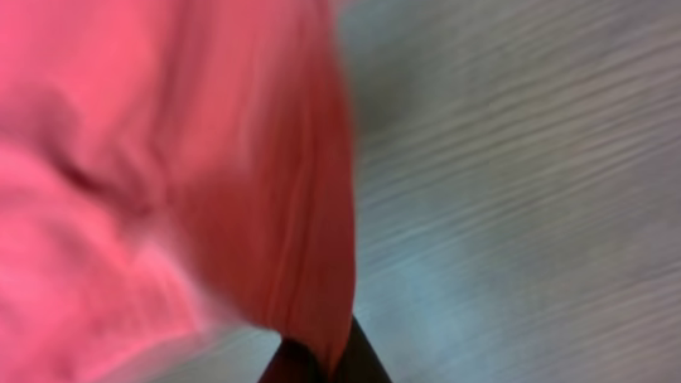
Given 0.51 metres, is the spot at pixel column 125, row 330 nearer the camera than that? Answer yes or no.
Yes
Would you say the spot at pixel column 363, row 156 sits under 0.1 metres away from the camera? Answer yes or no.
No
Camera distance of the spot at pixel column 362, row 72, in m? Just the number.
0.227
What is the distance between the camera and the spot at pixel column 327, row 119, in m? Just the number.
0.229
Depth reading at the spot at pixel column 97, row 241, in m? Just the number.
0.231
